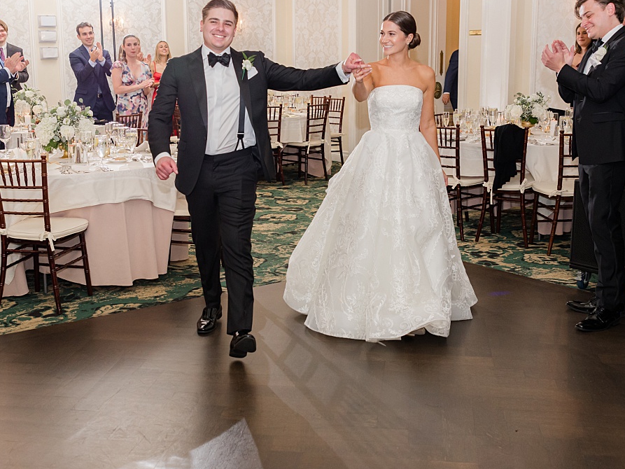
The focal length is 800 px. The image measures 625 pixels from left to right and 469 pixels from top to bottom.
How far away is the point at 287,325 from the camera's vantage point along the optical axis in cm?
466

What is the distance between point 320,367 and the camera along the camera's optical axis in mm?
4016

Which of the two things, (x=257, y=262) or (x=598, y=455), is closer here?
(x=598, y=455)

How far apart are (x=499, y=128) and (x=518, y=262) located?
1149 millimetres

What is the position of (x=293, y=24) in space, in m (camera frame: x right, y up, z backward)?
(-0.30, 3.38, -12.64)

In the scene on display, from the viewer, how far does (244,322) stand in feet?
13.6

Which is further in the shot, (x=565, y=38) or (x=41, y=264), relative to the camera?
(x=565, y=38)

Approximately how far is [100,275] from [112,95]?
507 centimetres

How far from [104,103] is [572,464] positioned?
753cm

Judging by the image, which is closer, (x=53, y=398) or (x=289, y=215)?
(x=53, y=398)

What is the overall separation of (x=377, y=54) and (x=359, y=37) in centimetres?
41

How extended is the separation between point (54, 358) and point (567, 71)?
3136 mm

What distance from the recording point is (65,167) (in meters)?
5.33

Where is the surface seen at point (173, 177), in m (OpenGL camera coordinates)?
(-1.00, 0.41, -5.71)

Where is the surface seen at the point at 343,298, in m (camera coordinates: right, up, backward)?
(0.17, -0.35, -4.42)

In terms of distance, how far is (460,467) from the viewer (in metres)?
3.05

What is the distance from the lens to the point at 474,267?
593cm

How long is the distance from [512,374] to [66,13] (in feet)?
29.6

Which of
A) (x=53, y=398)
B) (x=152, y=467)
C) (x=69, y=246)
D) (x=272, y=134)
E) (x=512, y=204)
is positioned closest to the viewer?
(x=152, y=467)

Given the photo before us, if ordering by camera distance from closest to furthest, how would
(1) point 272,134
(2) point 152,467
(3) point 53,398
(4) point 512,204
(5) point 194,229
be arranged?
1. (2) point 152,467
2. (3) point 53,398
3. (5) point 194,229
4. (4) point 512,204
5. (1) point 272,134

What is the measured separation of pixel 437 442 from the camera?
128 inches

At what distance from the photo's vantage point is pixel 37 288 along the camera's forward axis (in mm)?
5437

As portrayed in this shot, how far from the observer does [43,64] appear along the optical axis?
10838 mm
